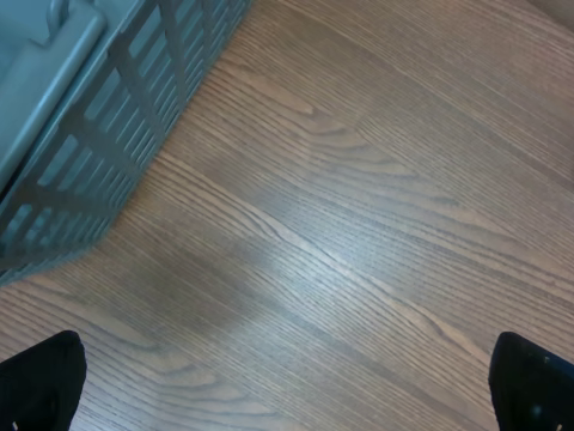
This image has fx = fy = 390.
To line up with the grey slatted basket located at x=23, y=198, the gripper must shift left.
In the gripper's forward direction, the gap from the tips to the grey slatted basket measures 7 centimetres.
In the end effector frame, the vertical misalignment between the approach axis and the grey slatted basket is 1 centimetre up.
